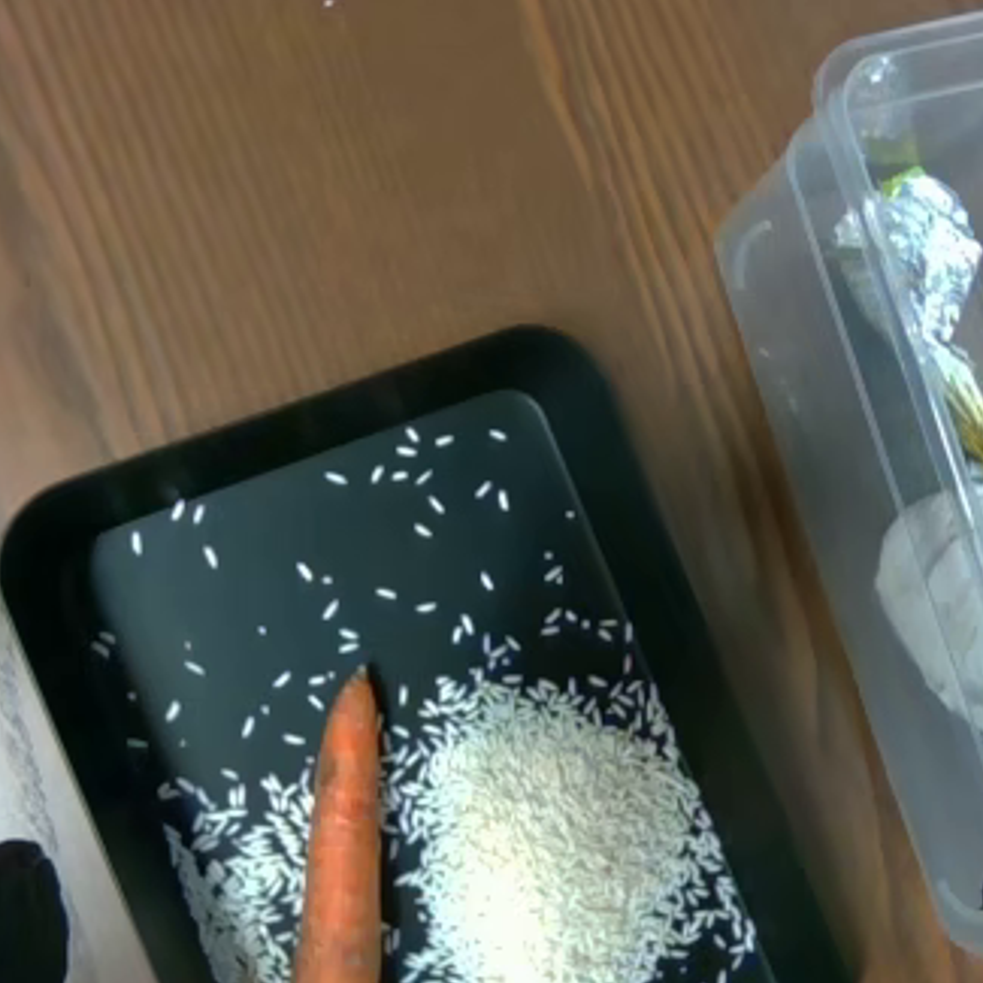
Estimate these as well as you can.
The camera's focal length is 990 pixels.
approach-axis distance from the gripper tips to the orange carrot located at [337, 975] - 14 cm
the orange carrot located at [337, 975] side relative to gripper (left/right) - Left
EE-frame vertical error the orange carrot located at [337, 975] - Down: 17 cm
